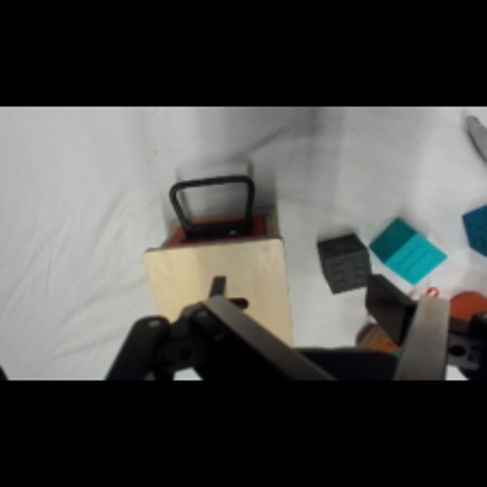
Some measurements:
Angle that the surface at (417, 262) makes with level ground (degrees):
3
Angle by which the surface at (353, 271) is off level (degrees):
4
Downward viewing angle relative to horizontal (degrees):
67
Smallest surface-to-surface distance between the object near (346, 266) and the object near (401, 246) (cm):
1.5
